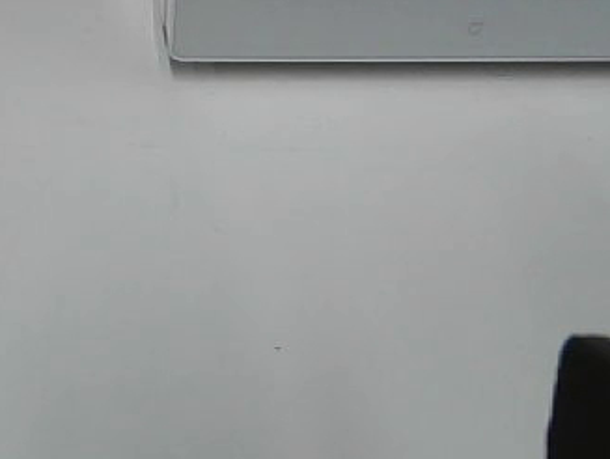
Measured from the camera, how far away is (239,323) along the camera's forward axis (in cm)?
42.6

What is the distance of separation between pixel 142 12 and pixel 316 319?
0.246 meters

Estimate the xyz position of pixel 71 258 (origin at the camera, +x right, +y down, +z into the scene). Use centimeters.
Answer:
(-11.2, 1.4, 43.4)

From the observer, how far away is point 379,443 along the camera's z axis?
399 mm

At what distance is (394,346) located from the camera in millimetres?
433

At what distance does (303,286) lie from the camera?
1.466 ft

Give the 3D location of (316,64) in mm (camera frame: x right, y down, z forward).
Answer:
(6, -99, 557)

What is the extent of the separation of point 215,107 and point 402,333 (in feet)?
0.564

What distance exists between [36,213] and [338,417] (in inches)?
7.02

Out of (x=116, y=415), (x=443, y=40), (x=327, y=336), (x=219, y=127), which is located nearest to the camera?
(x=116, y=415)

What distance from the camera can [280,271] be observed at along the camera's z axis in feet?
1.478

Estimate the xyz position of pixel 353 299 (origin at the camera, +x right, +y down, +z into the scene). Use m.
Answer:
(0.023, 0.033, 0.447)

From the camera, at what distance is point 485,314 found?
45.3 centimetres

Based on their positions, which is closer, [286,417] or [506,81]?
[286,417]

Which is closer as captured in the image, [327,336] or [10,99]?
[327,336]

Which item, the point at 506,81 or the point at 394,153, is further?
the point at 506,81

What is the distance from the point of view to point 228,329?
0.424 m

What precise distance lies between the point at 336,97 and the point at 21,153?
184 millimetres

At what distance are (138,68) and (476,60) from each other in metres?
0.201

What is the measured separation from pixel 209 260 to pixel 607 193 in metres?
0.222

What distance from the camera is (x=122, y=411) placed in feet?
1.270

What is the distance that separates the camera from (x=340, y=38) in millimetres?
535

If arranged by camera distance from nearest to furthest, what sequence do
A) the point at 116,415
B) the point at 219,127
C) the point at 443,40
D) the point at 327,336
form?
the point at 116,415 → the point at 327,336 → the point at 219,127 → the point at 443,40
